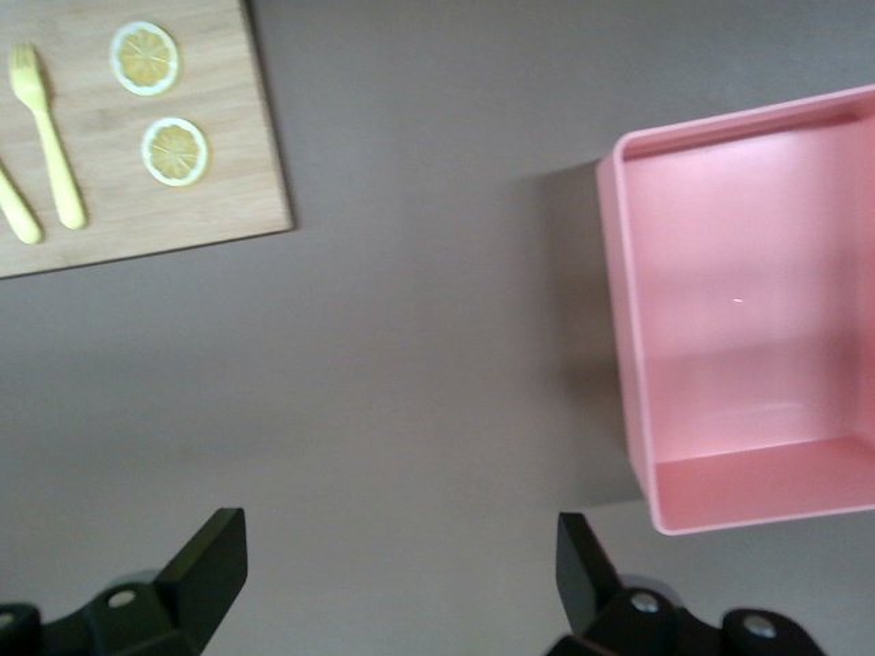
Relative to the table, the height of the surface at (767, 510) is 0.094 m.
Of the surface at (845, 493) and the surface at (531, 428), the surface at (531, 428) is lower.
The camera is 0.491 m above the table.
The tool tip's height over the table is 0.346 m.
